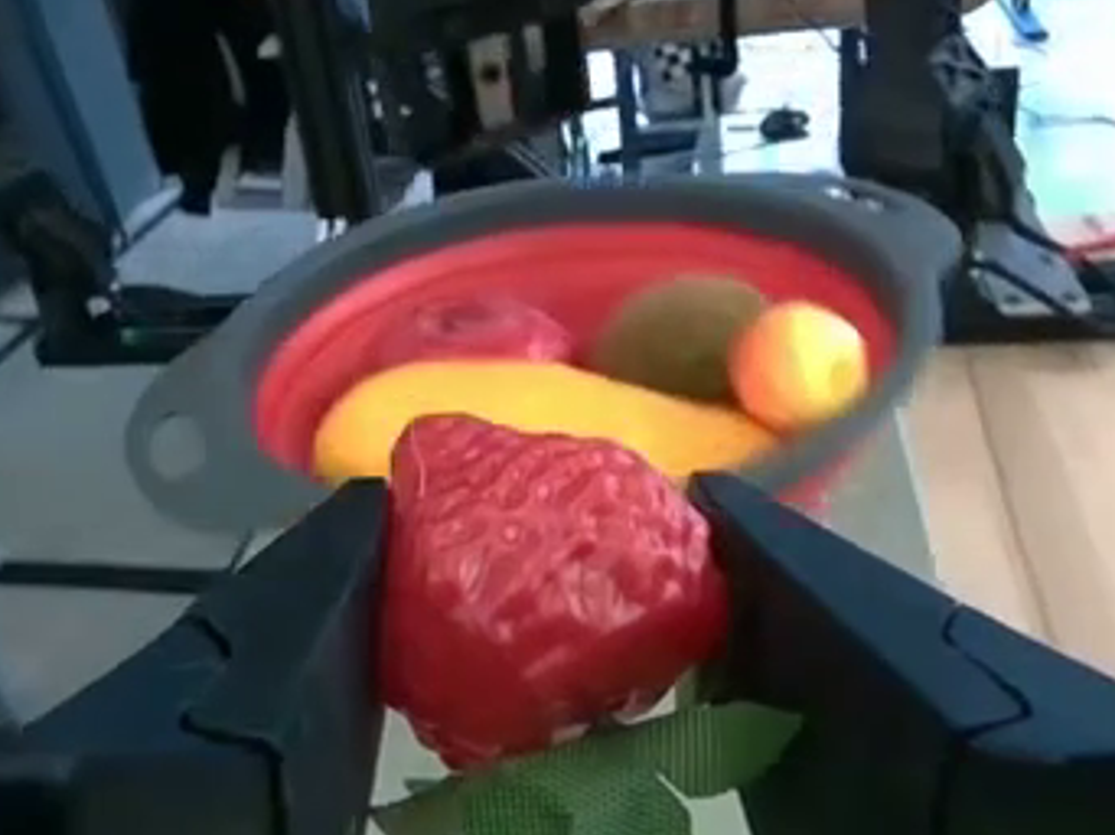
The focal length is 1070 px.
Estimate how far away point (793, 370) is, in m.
0.237
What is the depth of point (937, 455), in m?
0.561
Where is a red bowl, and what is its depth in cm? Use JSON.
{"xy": [855, 262], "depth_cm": 31.2}
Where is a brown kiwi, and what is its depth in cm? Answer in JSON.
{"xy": [679, 331], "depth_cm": 29.1}
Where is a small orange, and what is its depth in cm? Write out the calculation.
Location: (800, 360)
Edges: (751, 414), (845, 319)
Span in pixels = √((845 − 751)² + (414 − 319)²) = 134 px
Actual span ≈ 3.0 cm
Depth = focal length × actual span / span in pixels = 1070 × 3.0 / 134 = 24.0 cm
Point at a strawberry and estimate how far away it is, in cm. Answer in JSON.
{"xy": [542, 575], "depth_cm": 9.0}
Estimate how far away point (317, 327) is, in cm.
34.8
